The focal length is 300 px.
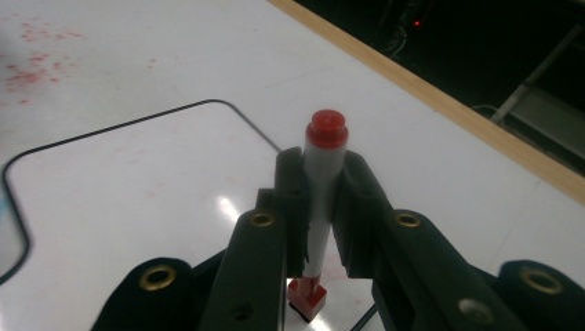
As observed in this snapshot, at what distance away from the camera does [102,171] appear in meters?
0.189

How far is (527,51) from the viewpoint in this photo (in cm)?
125.3

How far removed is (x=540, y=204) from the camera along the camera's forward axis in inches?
10.32

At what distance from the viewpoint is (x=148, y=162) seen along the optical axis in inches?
7.96

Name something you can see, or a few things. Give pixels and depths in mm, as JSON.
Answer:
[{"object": "small whiteboard", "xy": [104, 207], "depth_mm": 173}, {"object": "white marker", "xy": [320, 186], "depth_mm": 92}]

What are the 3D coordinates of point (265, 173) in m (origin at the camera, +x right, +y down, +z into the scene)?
(-0.019, 0.005, 0.217)

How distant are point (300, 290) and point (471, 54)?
169.0 centimetres

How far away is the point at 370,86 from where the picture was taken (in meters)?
0.346

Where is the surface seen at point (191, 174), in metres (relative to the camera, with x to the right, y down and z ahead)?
(-0.068, 0.005, 0.202)

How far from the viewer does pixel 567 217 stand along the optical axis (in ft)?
0.846

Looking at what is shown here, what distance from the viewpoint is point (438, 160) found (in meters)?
0.276

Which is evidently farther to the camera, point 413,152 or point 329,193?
point 413,152

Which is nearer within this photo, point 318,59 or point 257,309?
point 257,309

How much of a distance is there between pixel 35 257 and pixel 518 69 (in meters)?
1.670

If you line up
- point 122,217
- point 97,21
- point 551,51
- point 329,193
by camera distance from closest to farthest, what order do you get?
point 329,193
point 122,217
point 97,21
point 551,51

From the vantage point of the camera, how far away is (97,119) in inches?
8.80

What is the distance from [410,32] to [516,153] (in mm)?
1581

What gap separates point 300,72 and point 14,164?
0.845 ft
